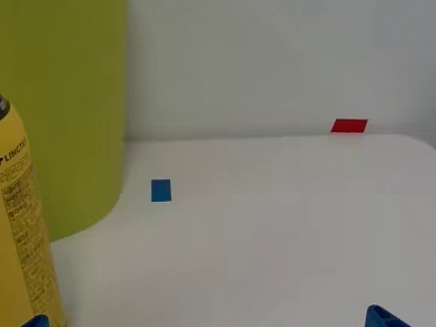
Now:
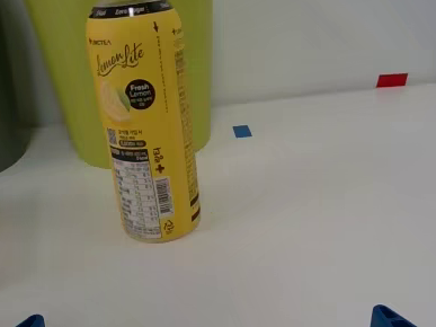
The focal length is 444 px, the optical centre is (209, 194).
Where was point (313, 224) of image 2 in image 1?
out of view
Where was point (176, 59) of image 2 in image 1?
[6, 197]
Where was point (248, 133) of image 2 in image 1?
[167, 194]
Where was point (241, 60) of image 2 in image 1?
[173, 90]
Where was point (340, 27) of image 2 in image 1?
[296, 63]
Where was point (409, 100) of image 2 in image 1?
[365, 159]
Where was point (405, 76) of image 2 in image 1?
[364, 122]
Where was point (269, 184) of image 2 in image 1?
[175, 295]
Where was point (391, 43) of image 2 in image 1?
[353, 85]
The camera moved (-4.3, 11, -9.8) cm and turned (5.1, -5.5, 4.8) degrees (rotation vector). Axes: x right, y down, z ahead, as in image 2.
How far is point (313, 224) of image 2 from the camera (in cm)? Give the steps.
Same point in image 1: out of view, so can't triangulate
Estimated depth ≈ 34.5 cm
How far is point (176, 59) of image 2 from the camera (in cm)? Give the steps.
Same point in image 1: (6, 197)
Lens distortion: small
Without the rotation = (6, 197) rotated by (-5.1, 5.5, -4.8) degrees = (57, 251)
Parallax in y = 251 - 59 = 192 px
Pixels from centre = 251 - 194 = 57 px
Depth = (focal length · move down - pixels from centre · move ahead) / parallax = (444 · 11 - 57 · (-9.8)) / 192 = (4884 - (-558.6)) / 192 = 5442.6 / 192 = 28.3 cm
